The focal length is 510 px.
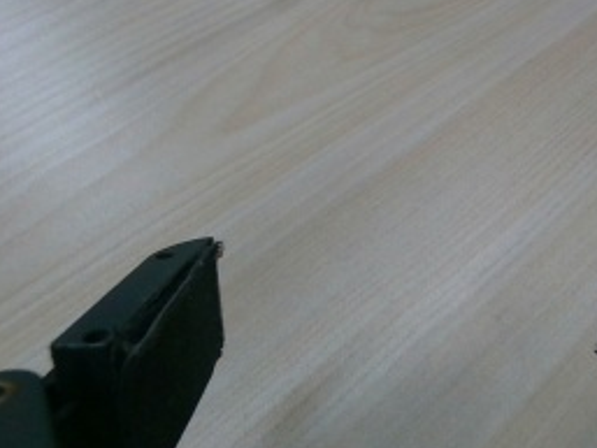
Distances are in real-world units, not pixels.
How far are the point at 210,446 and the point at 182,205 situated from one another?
0.252 feet

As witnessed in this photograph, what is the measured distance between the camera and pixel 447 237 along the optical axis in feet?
0.49

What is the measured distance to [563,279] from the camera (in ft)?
0.44

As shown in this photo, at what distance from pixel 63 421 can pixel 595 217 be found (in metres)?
0.15

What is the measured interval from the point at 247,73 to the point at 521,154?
0.11 metres

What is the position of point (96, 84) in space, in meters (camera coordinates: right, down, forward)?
(-0.078, -0.055, 0.213)

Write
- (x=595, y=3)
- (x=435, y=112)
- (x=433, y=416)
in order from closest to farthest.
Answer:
(x=433, y=416)
(x=435, y=112)
(x=595, y=3)

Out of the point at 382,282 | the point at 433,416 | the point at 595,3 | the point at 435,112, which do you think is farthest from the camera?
the point at 595,3

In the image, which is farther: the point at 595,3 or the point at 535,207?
the point at 595,3

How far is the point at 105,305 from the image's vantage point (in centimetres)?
7.6

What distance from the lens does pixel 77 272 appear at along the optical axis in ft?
0.53

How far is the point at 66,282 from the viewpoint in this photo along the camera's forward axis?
161 millimetres

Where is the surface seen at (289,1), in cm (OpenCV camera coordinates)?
(-0.3, -10.0, 23.0)

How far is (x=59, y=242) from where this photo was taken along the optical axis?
0.556ft

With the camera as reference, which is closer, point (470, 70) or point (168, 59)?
point (470, 70)

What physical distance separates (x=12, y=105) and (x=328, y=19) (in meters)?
0.13

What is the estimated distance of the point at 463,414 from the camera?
12.0 centimetres

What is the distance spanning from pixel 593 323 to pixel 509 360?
0.03 metres

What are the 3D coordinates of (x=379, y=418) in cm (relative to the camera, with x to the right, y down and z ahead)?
(2.0, 4.8, 12.3)

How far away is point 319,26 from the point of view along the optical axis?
217 millimetres

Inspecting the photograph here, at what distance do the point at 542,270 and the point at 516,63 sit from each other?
0.09m

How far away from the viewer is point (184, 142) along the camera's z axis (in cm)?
18.8

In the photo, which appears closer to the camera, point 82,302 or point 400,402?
point 400,402
